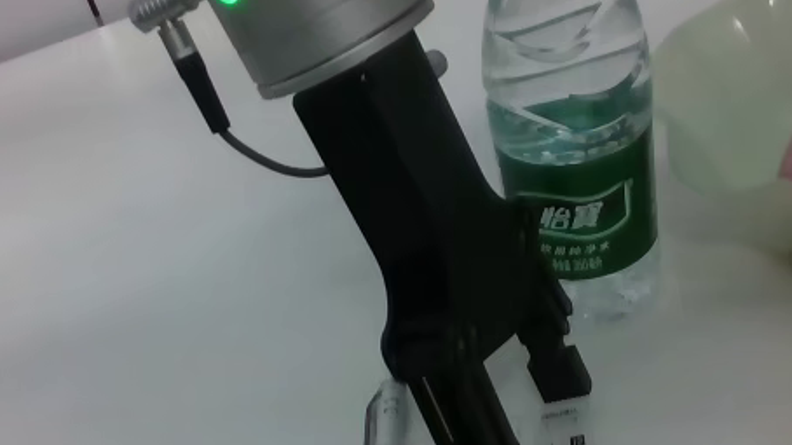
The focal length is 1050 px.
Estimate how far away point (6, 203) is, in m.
0.612
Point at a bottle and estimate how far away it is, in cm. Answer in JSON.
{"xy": [566, 51], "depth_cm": 35.3}
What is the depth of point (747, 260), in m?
0.441
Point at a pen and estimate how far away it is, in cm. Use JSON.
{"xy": [384, 435], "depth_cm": 39.6}
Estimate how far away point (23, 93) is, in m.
0.723
